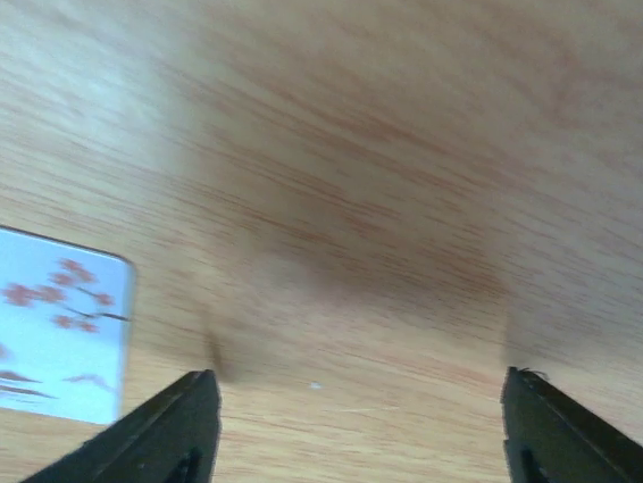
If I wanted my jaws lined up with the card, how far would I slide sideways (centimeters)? Left: 5.8 cm.
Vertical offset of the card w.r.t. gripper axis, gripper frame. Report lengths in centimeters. Up: 2.5 cm.
